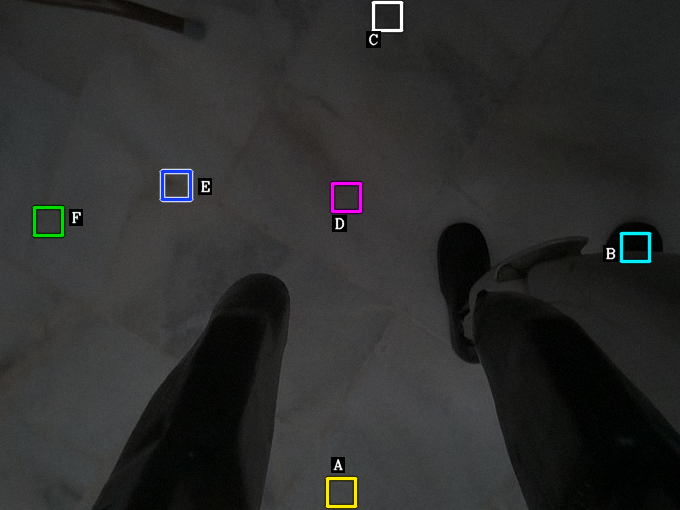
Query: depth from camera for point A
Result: Somewhere near 66.2 centimeters.
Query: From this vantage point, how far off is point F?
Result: Point F sits about 69.5 centimeters away.
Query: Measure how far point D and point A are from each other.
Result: Best guess: 44.9 centimeters.
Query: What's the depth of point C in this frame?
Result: The depth is 58.8 centimeters.
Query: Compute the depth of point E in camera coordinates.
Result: 65.5 centimeters or so.
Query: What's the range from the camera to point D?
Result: That's 62.0 centimeters.
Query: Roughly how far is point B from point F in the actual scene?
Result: Roughly 86.1 centimeters in a straight line.
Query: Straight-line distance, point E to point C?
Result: It's about 38.8 centimeters.
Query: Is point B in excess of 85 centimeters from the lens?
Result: no
